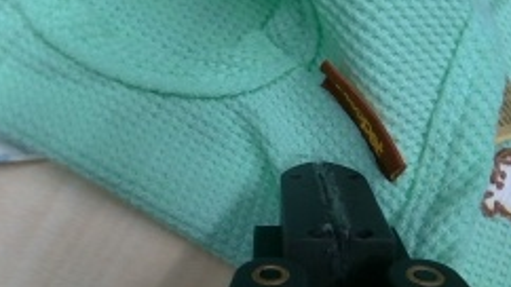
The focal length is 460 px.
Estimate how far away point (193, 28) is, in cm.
12.4
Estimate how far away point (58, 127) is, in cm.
11.2
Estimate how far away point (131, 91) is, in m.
0.12
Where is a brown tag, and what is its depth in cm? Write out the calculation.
Position in the image: (364, 119)
Edges: (323, 62), (400, 173)
Apparent size = sqrt((400 - 323)**2 + (173 - 62)**2) = 135 px
True size ~ 3.0 cm
Distance from the camera = focal length * true size / apparent size = 460 * 3.0 / 135 = 10.2 cm
